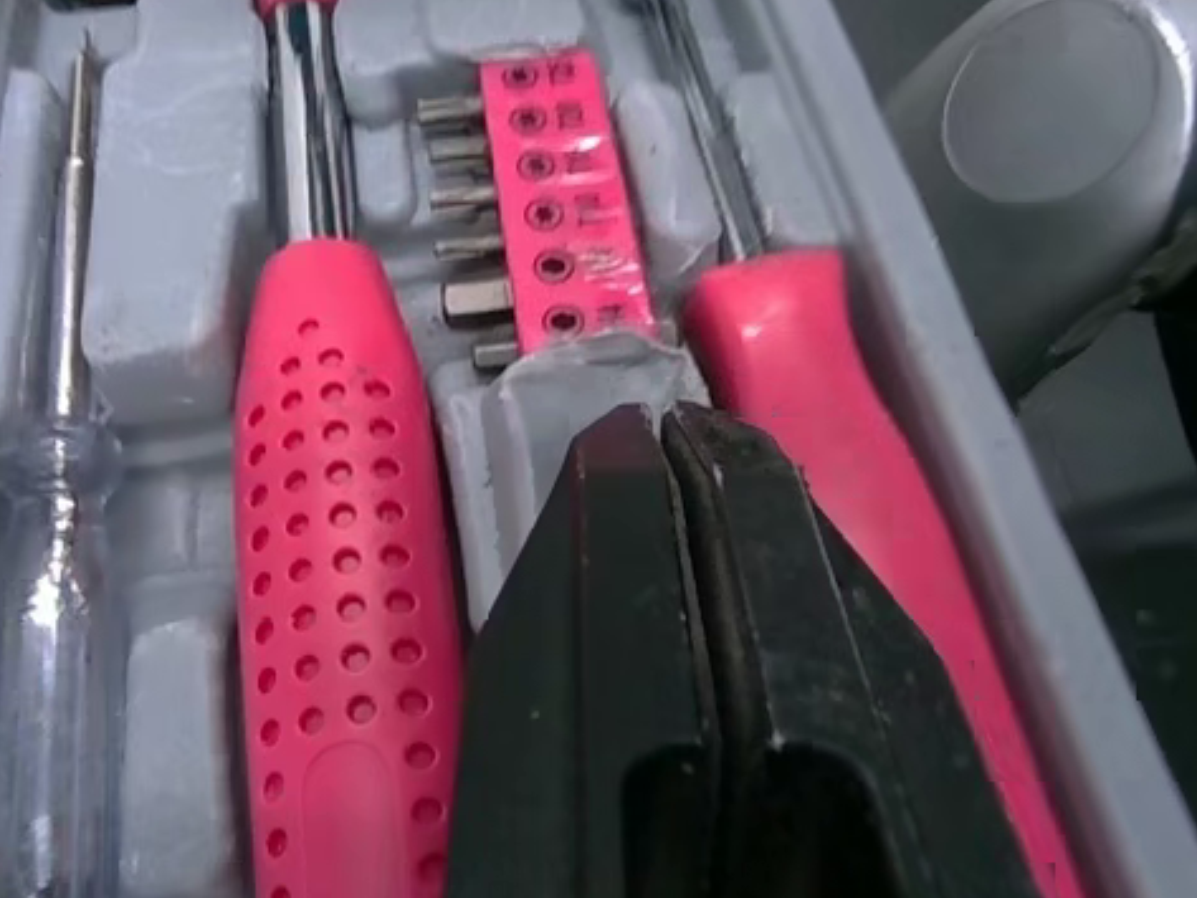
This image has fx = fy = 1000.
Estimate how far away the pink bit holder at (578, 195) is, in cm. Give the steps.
Real span ≈ 1.6 cm
Edges: (500, 207), (625, 188)
Apparent span = √((625 − 500)² + (207 − 188)²) = 126 px
Depth = focal length × real span / apparent span = 1000 × 1.6 / 126 = 12.7 cm
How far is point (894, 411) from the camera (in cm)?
11.5
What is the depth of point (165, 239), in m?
0.12
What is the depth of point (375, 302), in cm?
11.6
